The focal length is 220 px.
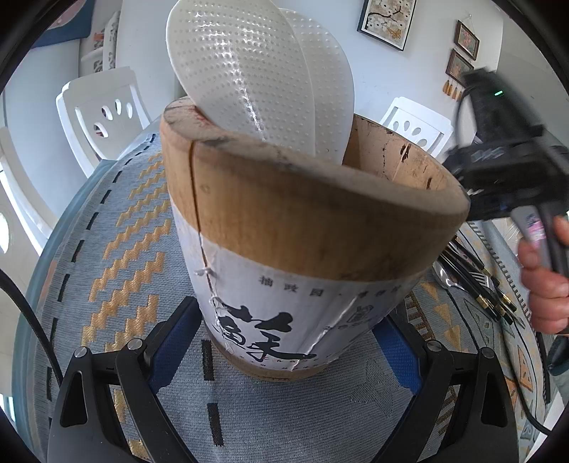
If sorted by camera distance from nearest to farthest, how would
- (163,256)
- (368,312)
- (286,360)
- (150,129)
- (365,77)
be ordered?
(368,312)
(286,360)
(163,256)
(150,129)
(365,77)

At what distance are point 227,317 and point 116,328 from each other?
10.1cm

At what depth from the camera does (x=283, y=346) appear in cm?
6.9

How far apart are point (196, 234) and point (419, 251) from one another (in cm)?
5.1

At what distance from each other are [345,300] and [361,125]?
8.2 cm

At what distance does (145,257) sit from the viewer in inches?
5.72

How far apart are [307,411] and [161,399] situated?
0.081m

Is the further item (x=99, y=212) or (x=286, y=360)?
(x=99, y=212)

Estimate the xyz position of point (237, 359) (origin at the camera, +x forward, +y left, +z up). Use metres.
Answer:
(0.094, 0.023, -0.060)

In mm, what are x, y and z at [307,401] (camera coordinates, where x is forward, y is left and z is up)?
(98, -14, -92)

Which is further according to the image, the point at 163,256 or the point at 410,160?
the point at 163,256

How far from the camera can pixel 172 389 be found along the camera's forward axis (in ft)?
0.287

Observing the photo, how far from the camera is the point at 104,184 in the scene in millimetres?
191

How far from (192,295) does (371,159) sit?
13.4 cm

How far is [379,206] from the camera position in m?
0.032

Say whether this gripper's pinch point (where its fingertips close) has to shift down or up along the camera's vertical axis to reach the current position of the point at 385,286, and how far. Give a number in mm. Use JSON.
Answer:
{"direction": "up", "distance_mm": 23}

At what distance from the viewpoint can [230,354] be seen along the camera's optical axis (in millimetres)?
95

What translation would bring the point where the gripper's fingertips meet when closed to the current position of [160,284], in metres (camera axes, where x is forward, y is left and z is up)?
(0.003, 0.085, 0.002)

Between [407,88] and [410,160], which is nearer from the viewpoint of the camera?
[410,160]

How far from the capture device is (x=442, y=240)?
0.041 metres

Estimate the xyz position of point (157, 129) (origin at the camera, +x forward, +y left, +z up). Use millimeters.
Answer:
(365, 266, 228)

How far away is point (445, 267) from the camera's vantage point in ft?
0.652

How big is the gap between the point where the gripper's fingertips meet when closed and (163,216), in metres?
0.131

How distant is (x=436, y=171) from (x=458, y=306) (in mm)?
179

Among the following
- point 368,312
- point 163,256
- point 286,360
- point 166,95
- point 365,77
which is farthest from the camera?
point 365,77

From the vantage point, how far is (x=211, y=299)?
0.065m

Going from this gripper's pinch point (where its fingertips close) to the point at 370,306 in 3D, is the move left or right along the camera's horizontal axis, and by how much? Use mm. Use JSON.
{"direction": "right", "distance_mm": 24}
